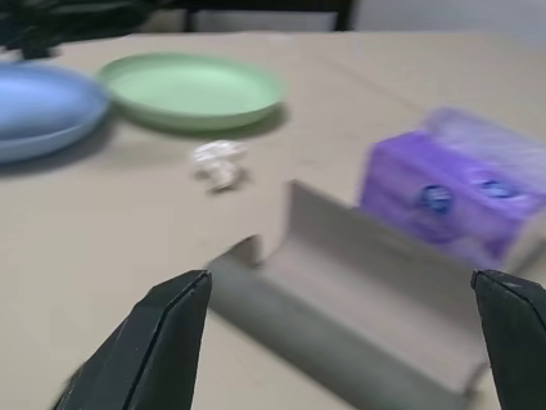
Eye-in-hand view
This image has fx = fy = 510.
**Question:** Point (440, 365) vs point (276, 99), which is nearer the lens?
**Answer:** point (440, 365)

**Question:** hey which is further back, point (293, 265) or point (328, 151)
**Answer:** point (328, 151)

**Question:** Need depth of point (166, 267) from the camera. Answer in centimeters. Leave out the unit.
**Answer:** 31.1

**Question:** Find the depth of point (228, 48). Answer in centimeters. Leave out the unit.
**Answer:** 76.4

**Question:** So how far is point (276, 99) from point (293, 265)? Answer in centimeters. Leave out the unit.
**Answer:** 24.1

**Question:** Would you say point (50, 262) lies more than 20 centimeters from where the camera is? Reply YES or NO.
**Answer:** YES

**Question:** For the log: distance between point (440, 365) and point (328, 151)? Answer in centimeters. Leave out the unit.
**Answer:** 27.0

